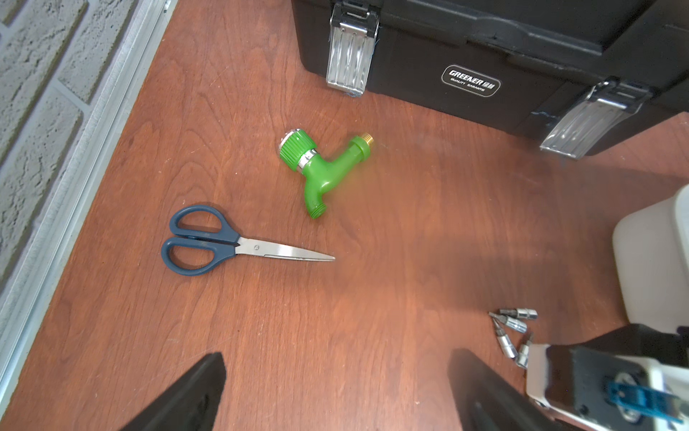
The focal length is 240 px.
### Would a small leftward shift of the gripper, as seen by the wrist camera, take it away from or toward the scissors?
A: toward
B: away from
A

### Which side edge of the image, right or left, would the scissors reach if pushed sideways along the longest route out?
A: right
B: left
A

